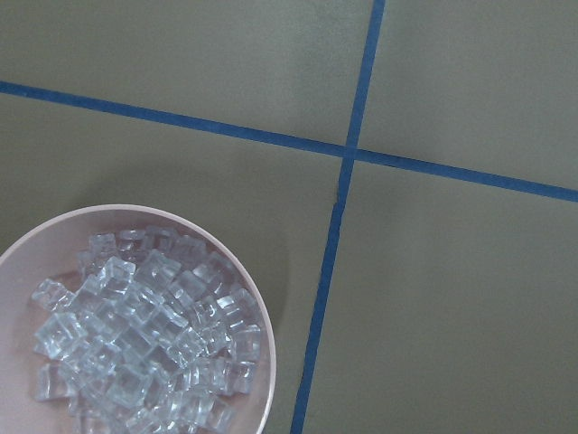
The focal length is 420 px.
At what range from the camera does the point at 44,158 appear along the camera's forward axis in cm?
36.4

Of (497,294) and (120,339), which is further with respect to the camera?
(497,294)

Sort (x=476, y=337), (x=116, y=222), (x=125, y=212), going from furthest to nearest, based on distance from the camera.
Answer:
(x=476, y=337) > (x=116, y=222) > (x=125, y=212)

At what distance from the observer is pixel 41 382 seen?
30.8cm

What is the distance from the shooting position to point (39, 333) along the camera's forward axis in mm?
295

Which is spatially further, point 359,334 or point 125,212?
point 359,334

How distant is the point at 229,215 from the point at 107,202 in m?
0.107

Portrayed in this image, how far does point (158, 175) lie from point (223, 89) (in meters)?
0.094

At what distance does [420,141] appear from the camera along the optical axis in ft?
1.180

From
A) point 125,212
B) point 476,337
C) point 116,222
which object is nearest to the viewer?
point 125,212

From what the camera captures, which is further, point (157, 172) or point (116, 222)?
point (157, 172)

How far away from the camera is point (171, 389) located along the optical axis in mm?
301

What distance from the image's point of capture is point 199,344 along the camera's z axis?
302 mm

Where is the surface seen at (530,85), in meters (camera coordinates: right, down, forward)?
(0.208, -0.112, 0.360)

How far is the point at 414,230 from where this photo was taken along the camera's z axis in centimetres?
35.8

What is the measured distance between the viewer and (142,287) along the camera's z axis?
0.993 feet

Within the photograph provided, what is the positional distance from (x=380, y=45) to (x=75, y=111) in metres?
0.272

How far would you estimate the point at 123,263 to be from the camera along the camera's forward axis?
0.309m

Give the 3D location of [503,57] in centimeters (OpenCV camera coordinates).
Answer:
(18.5, -13.7, 36.1)

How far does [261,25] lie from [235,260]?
219 mm

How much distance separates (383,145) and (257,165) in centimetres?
11.0

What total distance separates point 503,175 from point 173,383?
1.030 ft

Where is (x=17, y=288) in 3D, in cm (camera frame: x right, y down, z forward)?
(-19.2, 5.1, 29.3)
